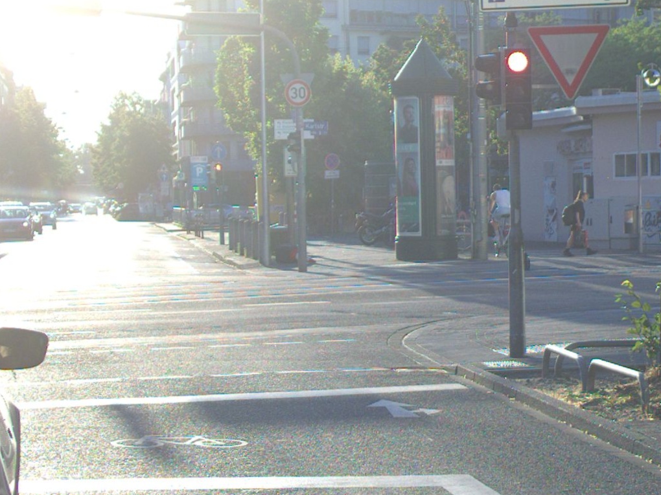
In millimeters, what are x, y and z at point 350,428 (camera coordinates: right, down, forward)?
(146, 1262, 15627)

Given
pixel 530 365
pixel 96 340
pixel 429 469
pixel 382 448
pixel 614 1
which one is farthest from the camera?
pixel 96 340

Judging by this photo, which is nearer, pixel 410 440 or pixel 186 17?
pixel 410 440

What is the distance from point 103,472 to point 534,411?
4810mm

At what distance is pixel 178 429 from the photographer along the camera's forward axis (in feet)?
51.0

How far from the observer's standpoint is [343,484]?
12.5 meters

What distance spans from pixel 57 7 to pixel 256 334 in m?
22.6

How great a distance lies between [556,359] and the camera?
21.5 meters

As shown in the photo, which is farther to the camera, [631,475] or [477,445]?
[477,445]

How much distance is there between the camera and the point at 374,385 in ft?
62.9

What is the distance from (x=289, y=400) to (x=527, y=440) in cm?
345

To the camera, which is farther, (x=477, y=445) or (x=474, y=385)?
(x=474, y=385)

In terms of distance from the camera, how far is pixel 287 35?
58937 mm

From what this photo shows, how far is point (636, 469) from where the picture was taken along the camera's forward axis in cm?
1313

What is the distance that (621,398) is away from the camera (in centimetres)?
1699

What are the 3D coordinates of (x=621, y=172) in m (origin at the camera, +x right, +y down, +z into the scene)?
(7.71, -1.99, 58.55)

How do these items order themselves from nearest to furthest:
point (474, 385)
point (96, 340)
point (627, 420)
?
point (627, 420) → point (474, 385) → point (96, 340)

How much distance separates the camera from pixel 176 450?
1423 centimetres

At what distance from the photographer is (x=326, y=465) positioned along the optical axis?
1338 cm

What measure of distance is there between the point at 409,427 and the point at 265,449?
178cm

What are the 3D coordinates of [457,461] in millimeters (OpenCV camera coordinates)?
(771, 1300, 13539)

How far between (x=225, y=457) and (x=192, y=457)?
0.21m

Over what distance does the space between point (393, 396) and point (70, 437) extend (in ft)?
13.1
